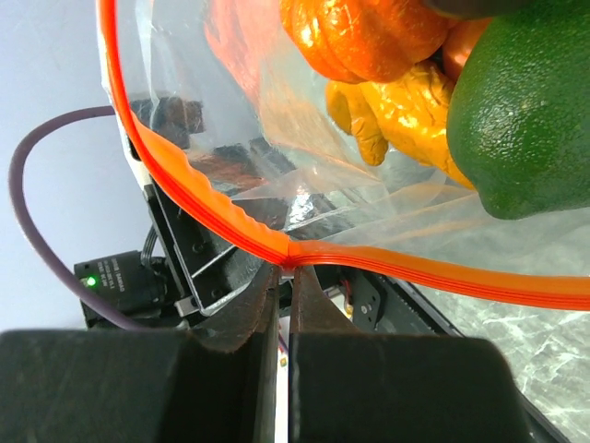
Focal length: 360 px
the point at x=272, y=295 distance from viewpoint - 3.9 in
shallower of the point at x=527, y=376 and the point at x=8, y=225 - the point at x=527, y=376
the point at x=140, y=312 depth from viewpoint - 10.7 in
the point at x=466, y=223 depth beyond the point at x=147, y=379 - 9.8 in
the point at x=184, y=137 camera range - 9.8 in
